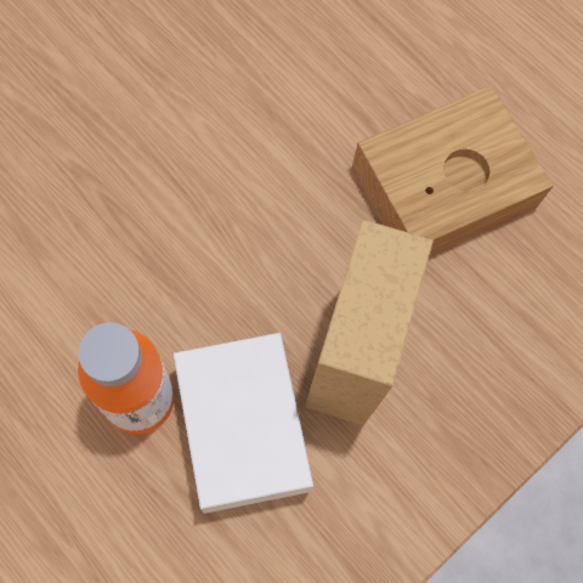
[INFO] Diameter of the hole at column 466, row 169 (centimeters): 3.0
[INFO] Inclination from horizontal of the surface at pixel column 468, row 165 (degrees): 1
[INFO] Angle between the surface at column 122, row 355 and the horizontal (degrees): 0
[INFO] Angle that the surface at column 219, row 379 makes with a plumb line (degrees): 90
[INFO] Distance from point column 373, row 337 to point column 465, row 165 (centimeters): 18.8
